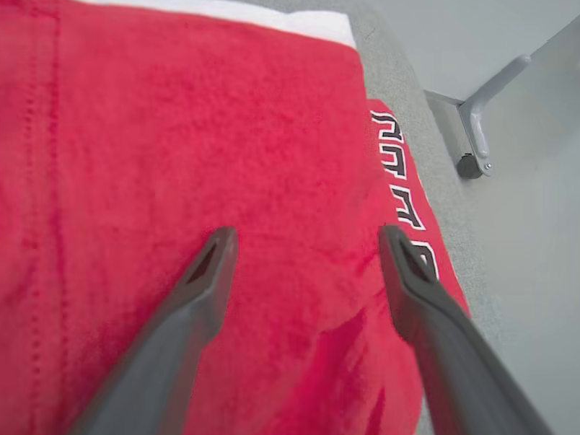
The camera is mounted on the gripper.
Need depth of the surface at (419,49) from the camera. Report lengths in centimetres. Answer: 73.0 cm from the camera.
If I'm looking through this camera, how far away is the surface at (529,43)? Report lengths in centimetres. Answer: The surface at (529,43) sits about 75.3 cm away.
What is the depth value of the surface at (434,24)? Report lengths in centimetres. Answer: 67.2 cm, roughly.
